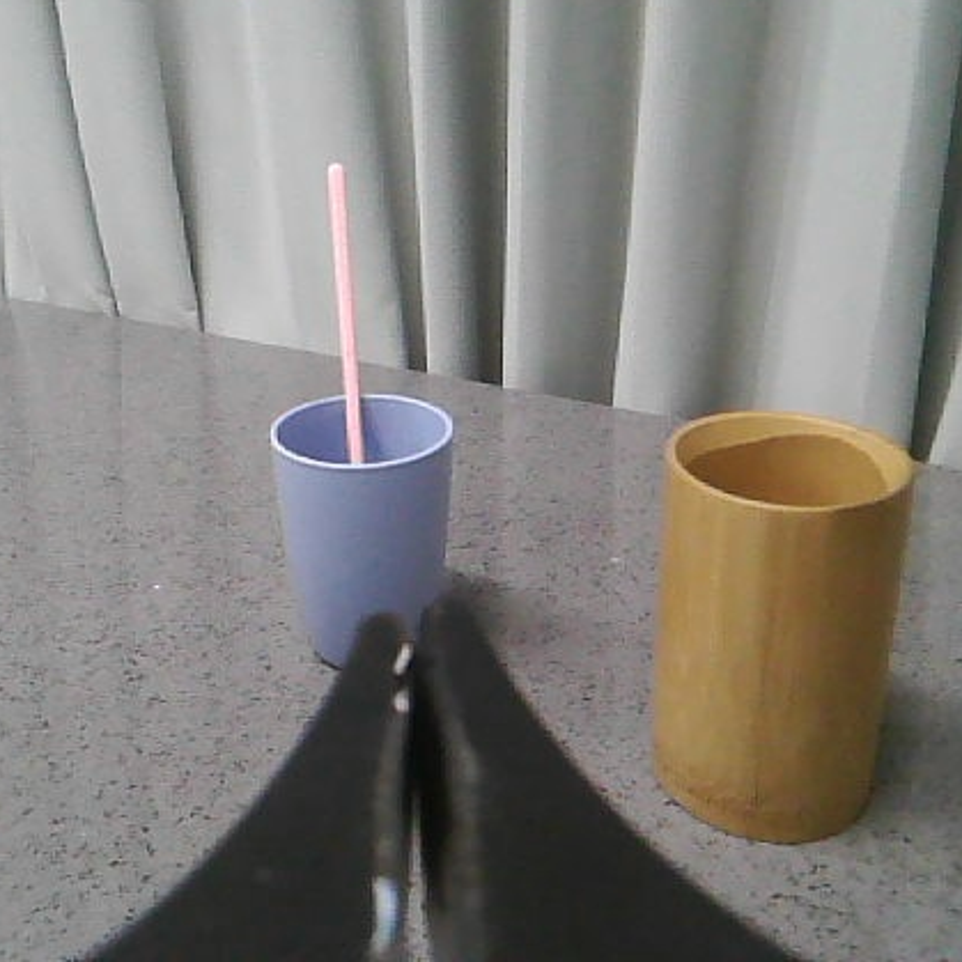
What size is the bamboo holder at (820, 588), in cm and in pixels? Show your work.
Real size ≈ 14.8 cm
Edge pixels: (764, 838), (793, 414)
Size in pixels = √((793 - 764)² + (838 - 414)²) = 425 px
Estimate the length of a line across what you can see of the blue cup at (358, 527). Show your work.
Real size ≈ 6.7 cm
Edge pixels: (286, 536), (446, 518)
Size in pixels = √((446 - 286)² + (536 - 518)²) = 161 px
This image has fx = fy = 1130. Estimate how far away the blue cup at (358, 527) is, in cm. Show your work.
Distance from the camera = focal length × real size / size in pixels = 1130 × 6.7 / 161 = 47.0 cm
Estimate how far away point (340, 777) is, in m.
0.081
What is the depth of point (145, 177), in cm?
90.9
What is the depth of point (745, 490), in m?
0.425
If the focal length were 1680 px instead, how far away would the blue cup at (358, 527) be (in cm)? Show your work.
Distance from the camera = focal length × real size / size in pixels = 1680 × 6.7 / 161 = 69.9 cm
